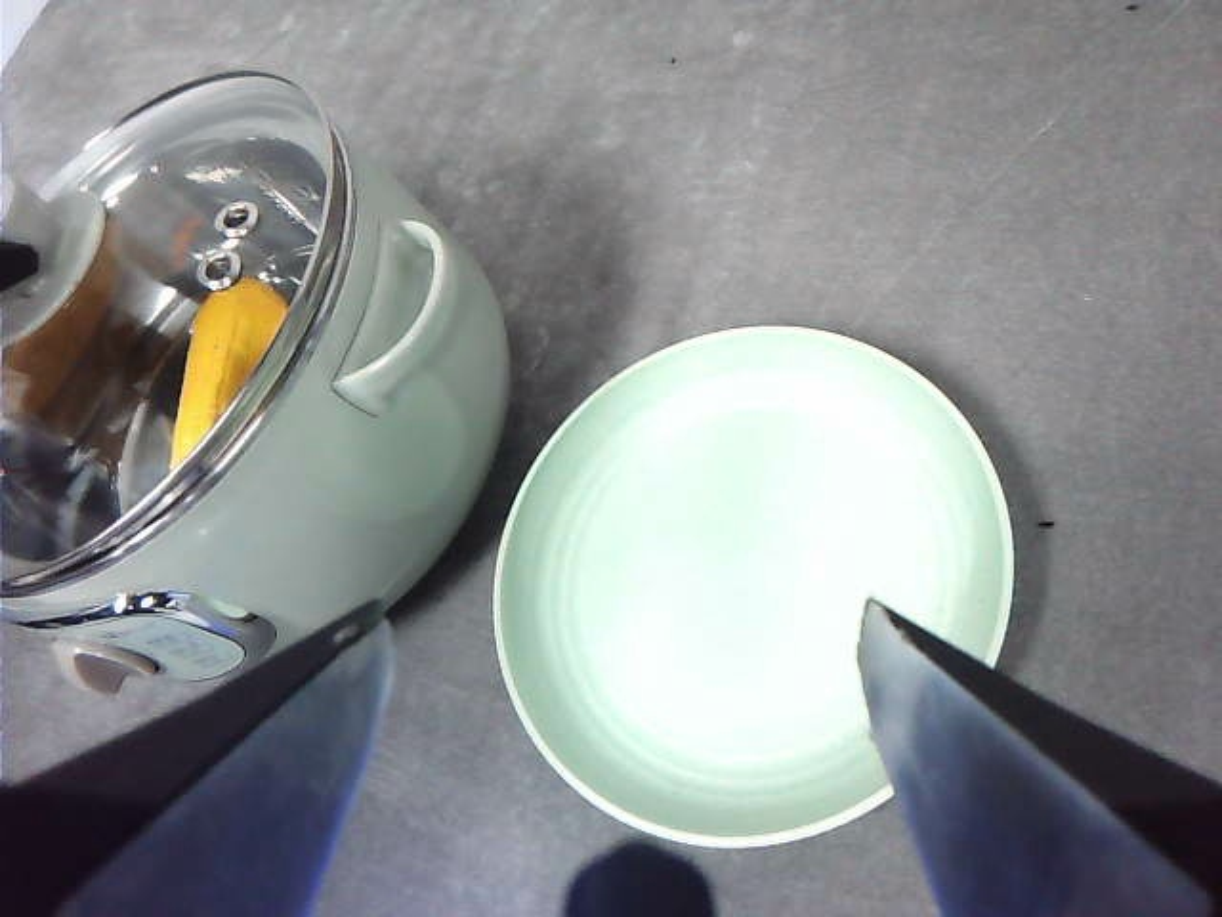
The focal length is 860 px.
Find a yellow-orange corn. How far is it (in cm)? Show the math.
Position in the image: (226, 365)
Edges: (171, 434), (260, 282)
Span in the image = √((260 - 171)² + (434 - 282)²) = 176 px
Actual span ≈ 8.8 cm
Depth = focal length × actual span / span in the image = 860 × 8.8 / 176 = 43.0 cm
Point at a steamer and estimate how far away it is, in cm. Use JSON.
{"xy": [384, 461], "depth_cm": 33.8}
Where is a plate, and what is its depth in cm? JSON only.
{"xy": [755, 575], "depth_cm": 34.2}
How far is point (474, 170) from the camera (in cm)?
52.5
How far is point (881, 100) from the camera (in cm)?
42.2
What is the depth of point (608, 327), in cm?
43.2
